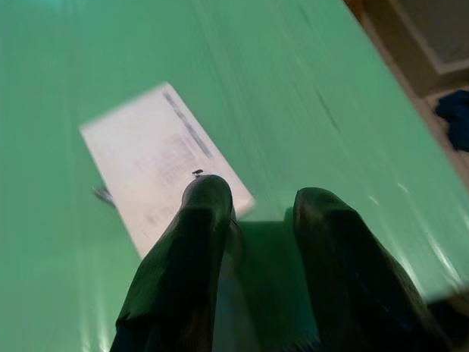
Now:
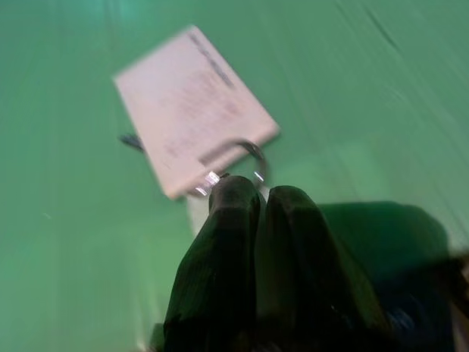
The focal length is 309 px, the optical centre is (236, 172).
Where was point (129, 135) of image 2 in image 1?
[99, 189]
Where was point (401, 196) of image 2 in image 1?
hidden
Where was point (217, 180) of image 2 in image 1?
hidden
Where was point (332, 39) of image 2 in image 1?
[294, 113]
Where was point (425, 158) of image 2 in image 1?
hidden
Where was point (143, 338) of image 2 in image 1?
out of view
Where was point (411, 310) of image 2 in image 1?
out of view
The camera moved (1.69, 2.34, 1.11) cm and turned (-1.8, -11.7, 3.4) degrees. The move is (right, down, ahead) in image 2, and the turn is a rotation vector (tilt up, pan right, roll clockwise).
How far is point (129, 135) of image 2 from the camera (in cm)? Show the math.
Same point in image 1: (99, 189)
Lens distortion: small
With the camera's turn undone = (99, 189) rotated by (1.8, 11.7, -3.4) degrees = (170, 184)
Shift in y = 184 − 135 = 49 px
Pixels from centre = 184 − 172 = 12 px
Depth = (focal length × move down − pixels from centre × move ahead) ÷ shift = (309 × 2.34 − 12 × 1.11) ÷ 49 = (723.06 − 13.32) ÷ 49 = 709.74 ÷ 49 = 14.5 cm
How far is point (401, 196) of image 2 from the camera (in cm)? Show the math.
Same point in image 1: hidden, so can't triangulate
Depth by eye ≈ 11.4 cm
